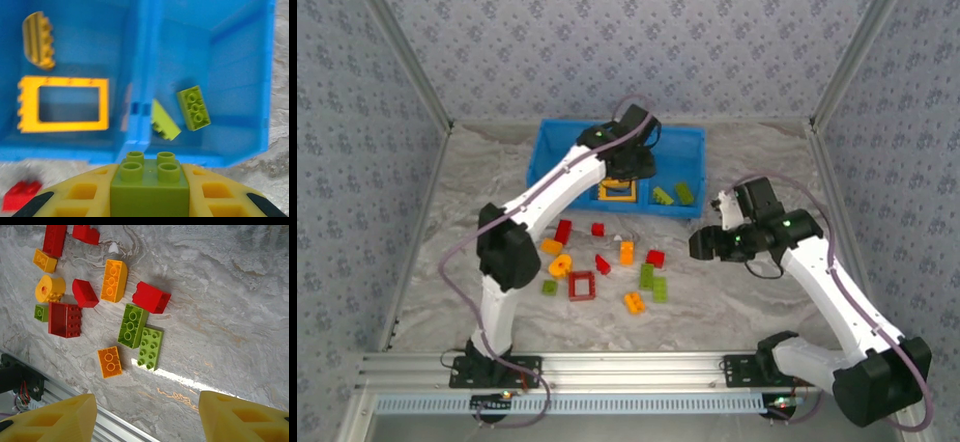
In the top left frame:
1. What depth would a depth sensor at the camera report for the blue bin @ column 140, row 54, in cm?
about 16.3 cm
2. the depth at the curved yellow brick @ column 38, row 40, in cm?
about 21.2 cm
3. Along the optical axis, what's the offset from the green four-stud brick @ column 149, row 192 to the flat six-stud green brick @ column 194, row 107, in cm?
about 21.2 cm
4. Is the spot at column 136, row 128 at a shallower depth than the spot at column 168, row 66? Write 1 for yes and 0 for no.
1
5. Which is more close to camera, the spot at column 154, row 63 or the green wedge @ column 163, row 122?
the spot at column 154, row 63
